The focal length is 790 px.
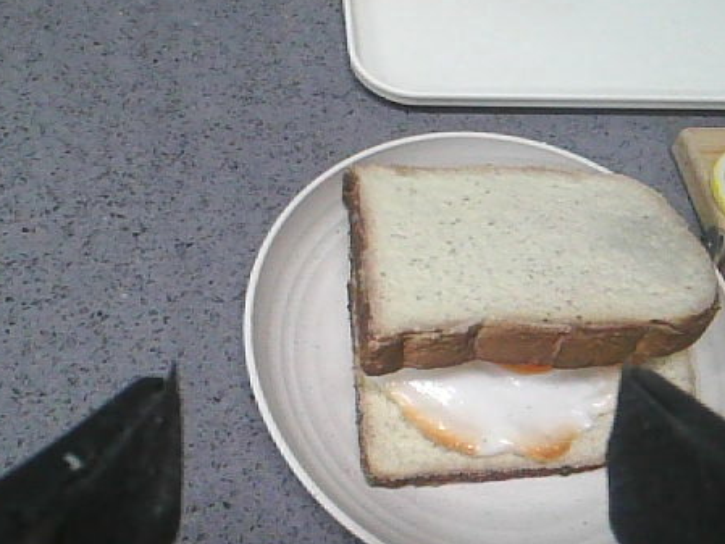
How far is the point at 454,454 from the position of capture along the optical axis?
0.287 metres

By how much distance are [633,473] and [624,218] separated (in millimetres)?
243

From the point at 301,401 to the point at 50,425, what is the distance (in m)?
0.090

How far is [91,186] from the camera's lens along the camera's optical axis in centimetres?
35.9

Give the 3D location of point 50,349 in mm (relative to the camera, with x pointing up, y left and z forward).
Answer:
(-30, 120, 313)

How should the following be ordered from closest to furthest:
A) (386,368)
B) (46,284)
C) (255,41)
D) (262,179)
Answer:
1. (386,368)
2. (46,284)
3. (262,179)
4. (255,41)

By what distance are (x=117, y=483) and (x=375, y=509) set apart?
0.206 metres

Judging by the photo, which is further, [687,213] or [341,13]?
[341,13]

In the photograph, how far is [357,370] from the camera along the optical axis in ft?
0.990

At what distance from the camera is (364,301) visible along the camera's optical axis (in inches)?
11.17

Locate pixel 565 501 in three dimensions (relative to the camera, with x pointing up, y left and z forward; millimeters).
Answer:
(-86, -76, 298)

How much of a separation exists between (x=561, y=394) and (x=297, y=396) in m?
0.099

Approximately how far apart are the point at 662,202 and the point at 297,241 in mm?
158

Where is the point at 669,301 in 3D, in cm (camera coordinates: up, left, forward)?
(-1.1, -11.4, 29.2)

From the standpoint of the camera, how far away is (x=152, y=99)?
0.391 m

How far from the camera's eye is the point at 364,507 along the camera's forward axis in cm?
28.1

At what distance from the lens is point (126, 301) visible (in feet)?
1.078

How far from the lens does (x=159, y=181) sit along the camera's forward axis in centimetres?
36.4

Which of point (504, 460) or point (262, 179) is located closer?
point (504, 460)

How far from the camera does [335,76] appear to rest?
413 mm

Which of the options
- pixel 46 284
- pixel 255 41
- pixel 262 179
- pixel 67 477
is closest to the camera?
pixel 67 477

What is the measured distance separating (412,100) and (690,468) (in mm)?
328

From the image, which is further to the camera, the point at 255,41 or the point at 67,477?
the point at 255,41
